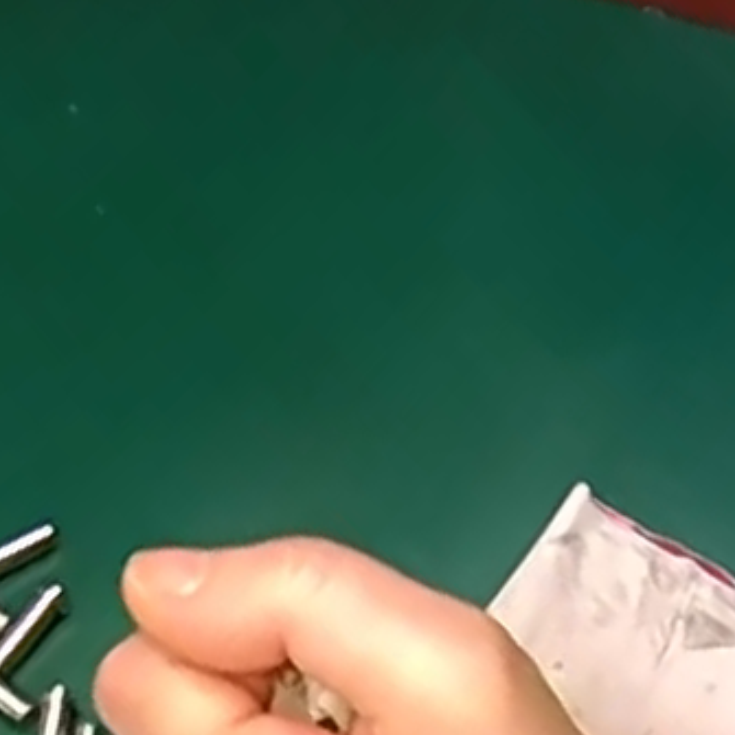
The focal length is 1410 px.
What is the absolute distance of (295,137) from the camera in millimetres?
527

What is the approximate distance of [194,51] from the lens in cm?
51.8

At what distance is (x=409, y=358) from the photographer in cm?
55.8

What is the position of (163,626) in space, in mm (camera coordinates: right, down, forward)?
(-28, 36, 203)

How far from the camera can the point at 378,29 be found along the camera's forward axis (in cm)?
49.2

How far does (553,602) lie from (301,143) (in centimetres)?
26.7

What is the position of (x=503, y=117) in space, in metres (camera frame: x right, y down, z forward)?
(0.048, -0.087, 0.491)

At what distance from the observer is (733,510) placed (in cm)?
54.7

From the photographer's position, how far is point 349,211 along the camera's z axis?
53.8 centimetres

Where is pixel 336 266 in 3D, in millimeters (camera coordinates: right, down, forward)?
(-11, -39, 551)

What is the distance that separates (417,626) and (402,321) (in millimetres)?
362

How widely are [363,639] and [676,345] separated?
0.34 m

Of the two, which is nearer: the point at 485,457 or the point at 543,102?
the point at 543,102

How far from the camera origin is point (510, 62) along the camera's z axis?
47.6 centimetres

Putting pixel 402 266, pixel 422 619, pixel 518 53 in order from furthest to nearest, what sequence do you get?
pixel 402 266 → pixel 518 53 → pixel 422 619

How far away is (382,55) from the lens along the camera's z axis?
49.8cm

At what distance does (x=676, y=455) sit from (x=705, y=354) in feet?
0.16

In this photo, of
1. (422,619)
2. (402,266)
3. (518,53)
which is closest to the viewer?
(422,619)

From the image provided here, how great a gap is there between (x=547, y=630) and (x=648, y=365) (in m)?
0.24

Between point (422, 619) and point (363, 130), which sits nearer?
point (422, 619)

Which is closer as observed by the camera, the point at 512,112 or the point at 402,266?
the point at 512,112

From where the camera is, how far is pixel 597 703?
0.965ft

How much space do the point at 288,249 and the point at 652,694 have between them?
0.970 feet
